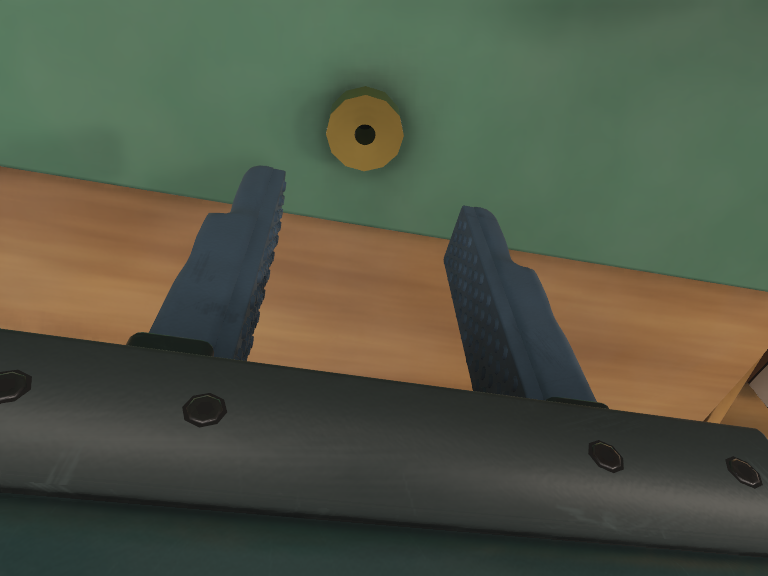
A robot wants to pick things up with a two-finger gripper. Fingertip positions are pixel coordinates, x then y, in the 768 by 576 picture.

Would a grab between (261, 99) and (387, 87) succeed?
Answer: No

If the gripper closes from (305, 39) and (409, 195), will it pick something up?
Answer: Yes

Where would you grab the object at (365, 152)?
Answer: [[302, 122], [425, 122]]

